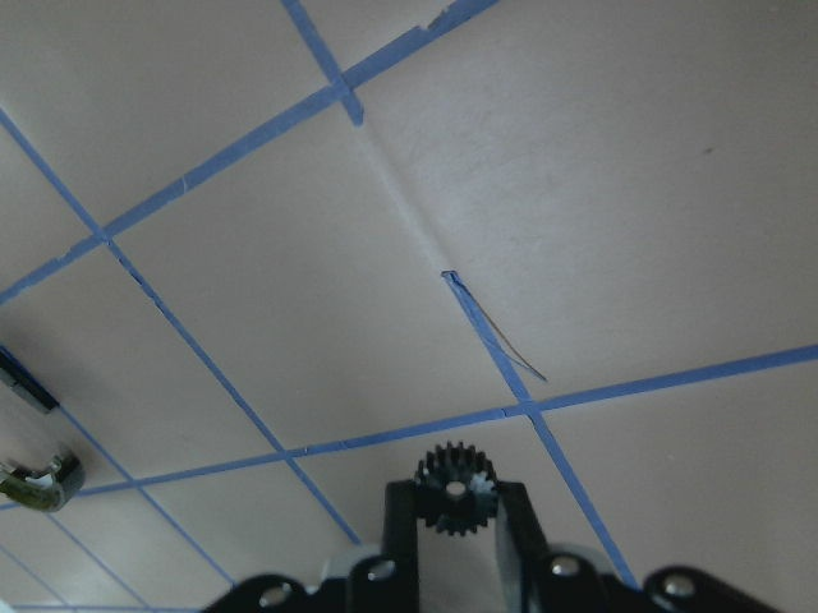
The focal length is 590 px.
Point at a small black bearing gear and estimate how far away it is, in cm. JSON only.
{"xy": [455, 478], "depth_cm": 14.9}
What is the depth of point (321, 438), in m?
0.504
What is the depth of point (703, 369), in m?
0.348
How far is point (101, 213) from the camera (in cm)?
43.4
